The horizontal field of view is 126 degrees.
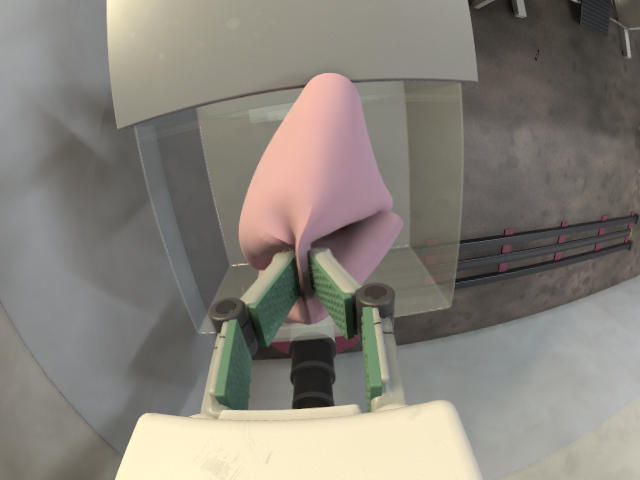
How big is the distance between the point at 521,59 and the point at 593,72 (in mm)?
595

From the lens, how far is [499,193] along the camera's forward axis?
3.929 feet

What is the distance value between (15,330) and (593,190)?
2478 millimetres

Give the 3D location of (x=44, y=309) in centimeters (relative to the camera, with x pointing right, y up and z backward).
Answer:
(-64.0, -16.1, -44.9)

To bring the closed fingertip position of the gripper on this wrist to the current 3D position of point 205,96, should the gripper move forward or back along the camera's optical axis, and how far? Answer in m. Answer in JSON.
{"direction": "forward", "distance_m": 0.087}

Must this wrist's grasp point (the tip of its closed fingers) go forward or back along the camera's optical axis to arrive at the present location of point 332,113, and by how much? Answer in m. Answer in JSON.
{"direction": "forward", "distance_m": 0.037}

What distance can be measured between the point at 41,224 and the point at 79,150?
257mm

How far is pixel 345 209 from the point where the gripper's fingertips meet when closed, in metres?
0.047

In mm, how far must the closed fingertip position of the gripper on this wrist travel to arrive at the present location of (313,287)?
8

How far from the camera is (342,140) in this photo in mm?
187

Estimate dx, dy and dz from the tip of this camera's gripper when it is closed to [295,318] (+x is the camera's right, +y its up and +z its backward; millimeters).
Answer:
(-7, -28, -17)

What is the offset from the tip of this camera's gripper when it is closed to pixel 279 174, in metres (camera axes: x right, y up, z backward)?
(-0.016, 0.059, -0.013)

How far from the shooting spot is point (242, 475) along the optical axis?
0.042 meters

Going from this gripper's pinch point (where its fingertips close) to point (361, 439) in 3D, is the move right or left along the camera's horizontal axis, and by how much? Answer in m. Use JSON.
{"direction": "right", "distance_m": 0.016}

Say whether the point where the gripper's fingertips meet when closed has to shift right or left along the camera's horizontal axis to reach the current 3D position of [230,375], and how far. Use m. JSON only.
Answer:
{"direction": "left", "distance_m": 0.021}

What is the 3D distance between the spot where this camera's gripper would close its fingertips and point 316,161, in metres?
0.066

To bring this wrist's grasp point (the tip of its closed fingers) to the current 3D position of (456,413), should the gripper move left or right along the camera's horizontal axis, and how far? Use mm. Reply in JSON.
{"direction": "right", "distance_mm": 37}

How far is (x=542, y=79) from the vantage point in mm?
961

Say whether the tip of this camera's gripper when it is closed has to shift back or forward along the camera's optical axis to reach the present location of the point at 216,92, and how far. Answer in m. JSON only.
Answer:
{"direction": "forward", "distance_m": 0.086}

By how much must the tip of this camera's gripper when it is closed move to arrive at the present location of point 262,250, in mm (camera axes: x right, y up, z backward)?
(-24, 14, -3)
